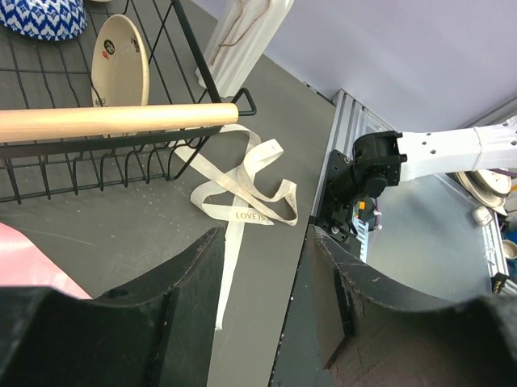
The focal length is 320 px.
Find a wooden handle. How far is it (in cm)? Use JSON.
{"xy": [31, 124], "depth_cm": 18.7}
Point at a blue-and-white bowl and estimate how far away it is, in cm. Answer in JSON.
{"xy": [52, 20], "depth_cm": 39.9}
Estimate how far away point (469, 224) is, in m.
0.804
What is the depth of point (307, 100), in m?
0.688
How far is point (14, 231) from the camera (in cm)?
31.4
